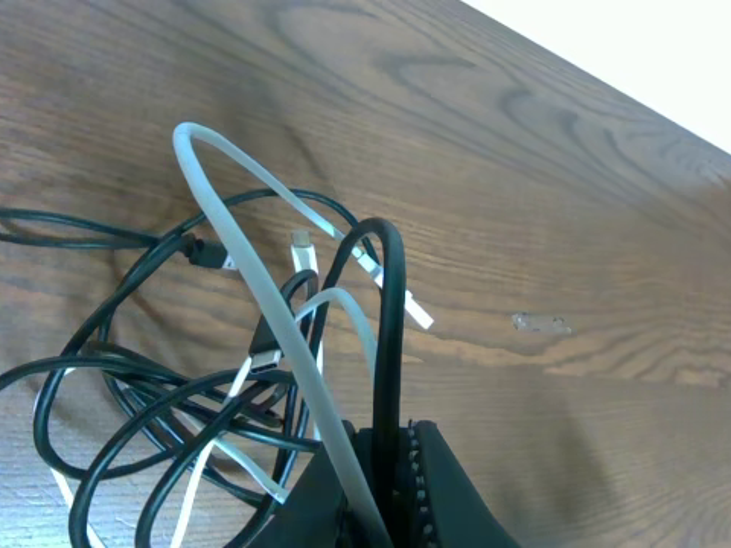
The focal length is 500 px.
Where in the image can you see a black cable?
[386, 329]

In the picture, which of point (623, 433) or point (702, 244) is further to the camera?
point (702, 244)

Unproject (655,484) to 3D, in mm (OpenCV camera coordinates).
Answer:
(313, 227, 515)

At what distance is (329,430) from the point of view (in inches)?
3.12

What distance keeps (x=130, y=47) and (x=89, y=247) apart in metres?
0.130

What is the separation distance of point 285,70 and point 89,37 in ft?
0.412

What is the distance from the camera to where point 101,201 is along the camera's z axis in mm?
295

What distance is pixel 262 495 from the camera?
0.307 m

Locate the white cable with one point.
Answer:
(233, 232)

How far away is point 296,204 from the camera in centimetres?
34.2

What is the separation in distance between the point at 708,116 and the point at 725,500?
490 mm

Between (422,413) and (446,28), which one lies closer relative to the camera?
(422,413)

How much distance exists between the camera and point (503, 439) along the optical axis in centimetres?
41.9

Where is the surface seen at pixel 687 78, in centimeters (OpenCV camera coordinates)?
(38.0, -23.1, 56.3)

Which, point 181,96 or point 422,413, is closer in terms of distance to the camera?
point 181,96

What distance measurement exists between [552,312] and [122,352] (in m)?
0.370

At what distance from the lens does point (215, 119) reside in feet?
1.103

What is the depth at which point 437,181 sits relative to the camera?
0.425 metres

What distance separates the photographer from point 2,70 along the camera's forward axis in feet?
0.920
